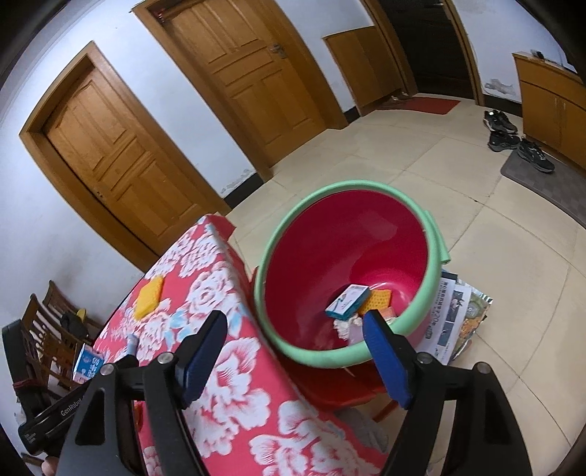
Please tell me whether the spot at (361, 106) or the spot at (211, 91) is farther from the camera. Probably the spot at (361, 106).
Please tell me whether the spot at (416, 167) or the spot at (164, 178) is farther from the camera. Probably the spot at (164, 178).
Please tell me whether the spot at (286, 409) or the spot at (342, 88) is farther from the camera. Probably the spot at (342, 88).
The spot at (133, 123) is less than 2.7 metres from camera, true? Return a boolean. true
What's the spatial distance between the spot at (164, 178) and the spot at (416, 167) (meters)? That's roughly 1.87 metres.
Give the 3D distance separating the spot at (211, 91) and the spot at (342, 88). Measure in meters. The distance is about 1.16 metres.
